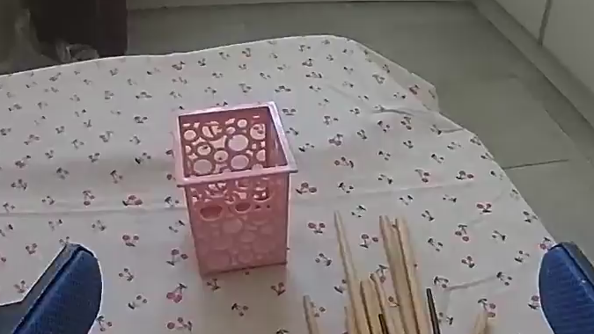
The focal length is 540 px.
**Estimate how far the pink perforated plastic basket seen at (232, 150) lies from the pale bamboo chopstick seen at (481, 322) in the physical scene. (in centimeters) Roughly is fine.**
around 23cm

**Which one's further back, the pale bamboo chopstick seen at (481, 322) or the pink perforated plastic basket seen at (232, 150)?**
the pink perforated plastic basket

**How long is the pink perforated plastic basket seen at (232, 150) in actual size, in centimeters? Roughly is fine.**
around 12cm

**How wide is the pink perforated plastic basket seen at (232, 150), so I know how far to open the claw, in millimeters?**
around 70mm

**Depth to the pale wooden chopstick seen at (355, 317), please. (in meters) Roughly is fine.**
around 0.36m

